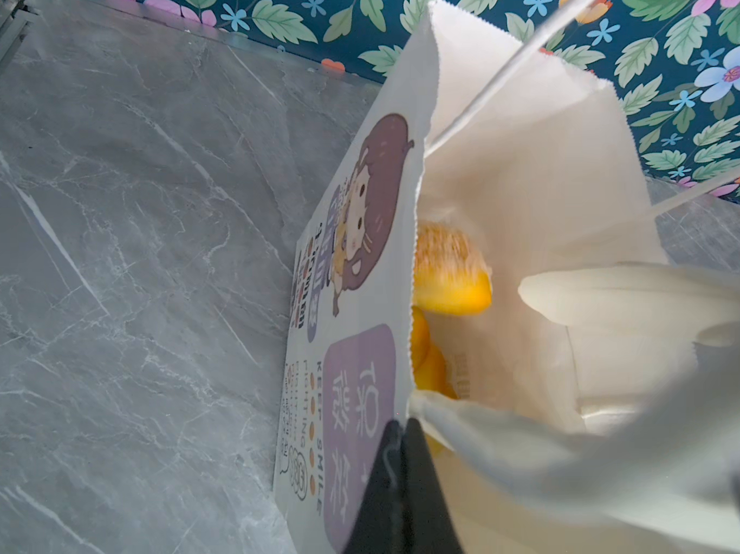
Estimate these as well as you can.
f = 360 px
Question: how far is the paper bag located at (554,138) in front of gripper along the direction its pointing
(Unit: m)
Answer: 0.14 metres

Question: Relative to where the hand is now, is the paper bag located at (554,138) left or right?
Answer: Right

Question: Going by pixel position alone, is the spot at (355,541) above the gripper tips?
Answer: No

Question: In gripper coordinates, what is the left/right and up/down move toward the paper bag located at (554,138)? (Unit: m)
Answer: Right 0.08 metres, up 0.04 metres

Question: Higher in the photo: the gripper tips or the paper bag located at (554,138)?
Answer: The paper bag located at (554,138)

